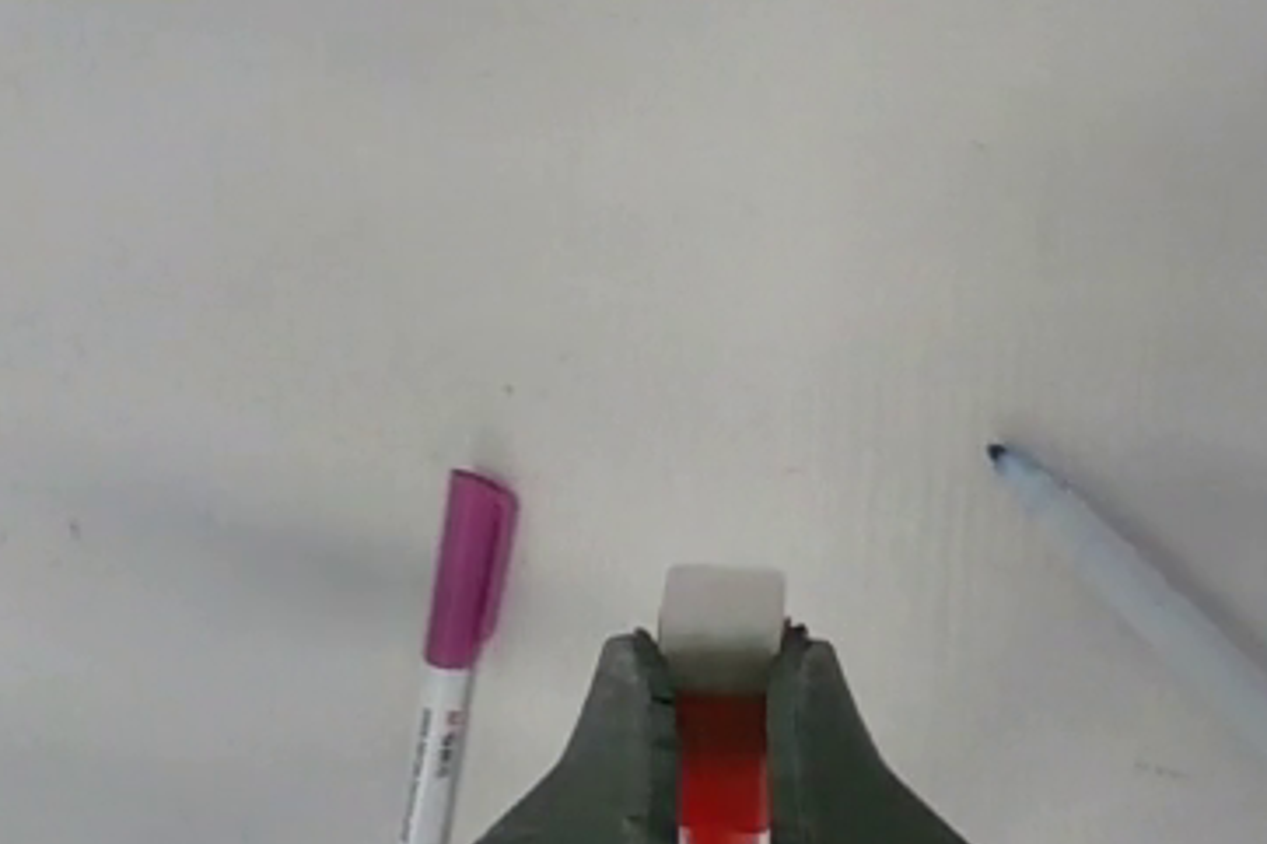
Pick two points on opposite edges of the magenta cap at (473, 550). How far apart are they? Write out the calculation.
True size: about 4.1 cm
Opposite edges: (455, 666), (485, 476)
Size in pixels = sqrt((485 - 455)^2 + (666 - 476)^2) = 192 px
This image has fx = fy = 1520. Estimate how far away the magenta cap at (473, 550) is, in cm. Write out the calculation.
Depth = focal length * true size / size in pixels = 1520 * 4.1 / 192 = 32.5 cm
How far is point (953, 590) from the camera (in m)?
0.268
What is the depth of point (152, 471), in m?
0.387
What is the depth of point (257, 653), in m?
0.367
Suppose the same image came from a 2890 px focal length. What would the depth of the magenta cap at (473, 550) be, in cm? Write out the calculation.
Depth = focal length * true size / size in pixels = 2890 * 4.1 / 192 = 61.7 cm
